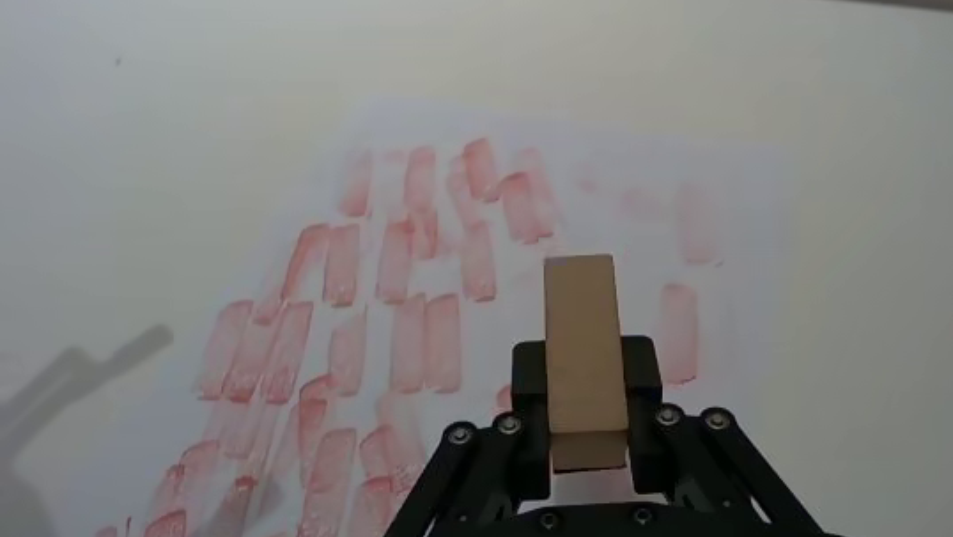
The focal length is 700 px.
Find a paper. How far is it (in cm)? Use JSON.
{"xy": [286, 433], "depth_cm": 23.7}
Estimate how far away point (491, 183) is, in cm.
30.5
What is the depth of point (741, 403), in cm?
23.5
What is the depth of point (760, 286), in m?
0.263
